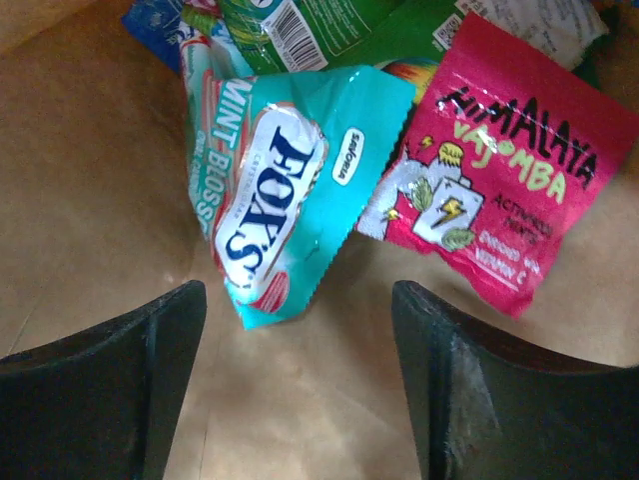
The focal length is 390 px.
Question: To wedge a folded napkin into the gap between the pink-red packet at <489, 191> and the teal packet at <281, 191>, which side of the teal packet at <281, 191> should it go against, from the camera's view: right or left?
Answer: right

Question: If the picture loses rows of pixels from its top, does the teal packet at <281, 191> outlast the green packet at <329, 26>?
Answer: yes

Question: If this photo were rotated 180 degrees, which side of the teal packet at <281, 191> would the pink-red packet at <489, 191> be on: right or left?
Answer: left

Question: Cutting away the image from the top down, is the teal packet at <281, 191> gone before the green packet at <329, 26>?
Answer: no

